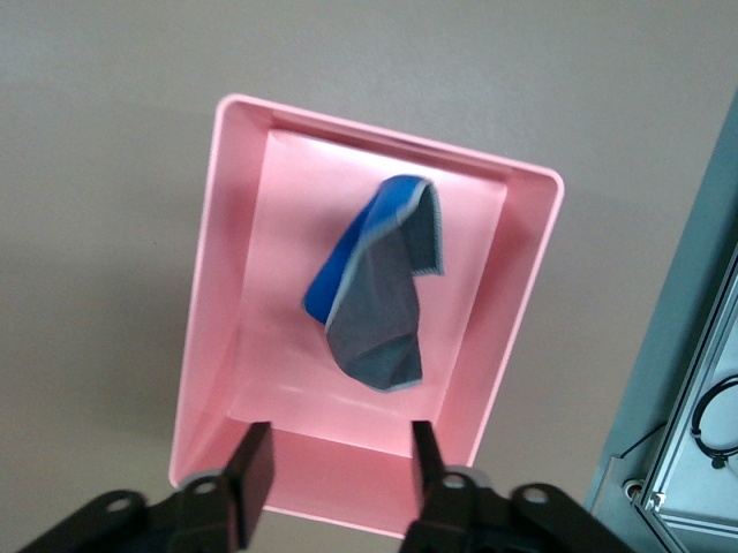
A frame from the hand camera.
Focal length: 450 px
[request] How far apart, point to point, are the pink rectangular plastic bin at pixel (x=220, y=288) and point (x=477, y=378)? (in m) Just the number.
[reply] 0.230
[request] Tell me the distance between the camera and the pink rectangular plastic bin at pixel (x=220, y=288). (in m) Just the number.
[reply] 0.374
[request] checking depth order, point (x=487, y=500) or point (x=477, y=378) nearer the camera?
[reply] point (x=487, y=500)
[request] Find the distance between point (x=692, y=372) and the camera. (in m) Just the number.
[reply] 1.160
